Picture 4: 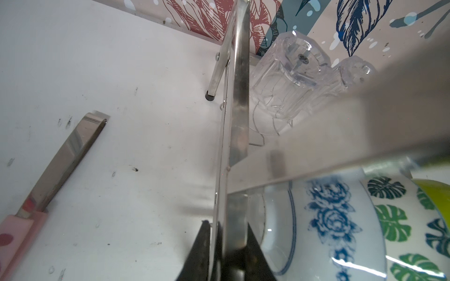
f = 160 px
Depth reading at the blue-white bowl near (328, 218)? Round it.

Looks like 4 inches.

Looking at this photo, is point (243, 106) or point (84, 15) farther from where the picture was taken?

I think point (84, 15).

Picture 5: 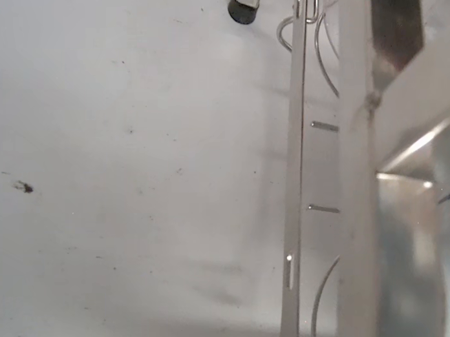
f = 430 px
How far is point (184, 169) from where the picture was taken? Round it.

Maybe 9 inches.

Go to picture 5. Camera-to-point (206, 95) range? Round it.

Roughly 9 inches.

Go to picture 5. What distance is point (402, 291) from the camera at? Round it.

I'd estimate 2 inches.

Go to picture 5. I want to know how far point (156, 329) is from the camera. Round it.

Roughly 7 inches.

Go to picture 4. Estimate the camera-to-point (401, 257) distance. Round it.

Maybe 4 inches.

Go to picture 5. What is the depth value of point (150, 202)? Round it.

The camera is 8 inches from point (150, 202).

